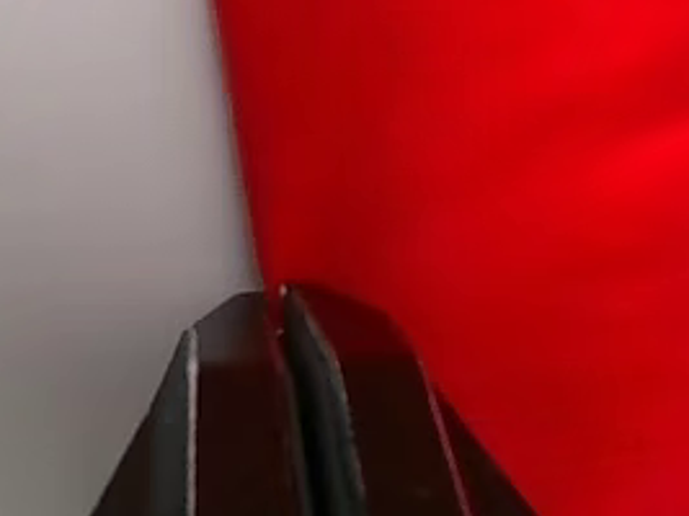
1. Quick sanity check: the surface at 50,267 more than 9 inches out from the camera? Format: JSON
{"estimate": false}
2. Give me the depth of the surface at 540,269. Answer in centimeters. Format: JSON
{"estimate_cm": 10.1}
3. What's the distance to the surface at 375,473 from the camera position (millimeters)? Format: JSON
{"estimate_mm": 65}
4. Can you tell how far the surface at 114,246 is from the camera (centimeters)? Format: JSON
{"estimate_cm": 9.9}
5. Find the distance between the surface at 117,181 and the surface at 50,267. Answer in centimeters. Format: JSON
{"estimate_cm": 1.1}
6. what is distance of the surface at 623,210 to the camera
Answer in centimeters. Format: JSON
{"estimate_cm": 10.2}
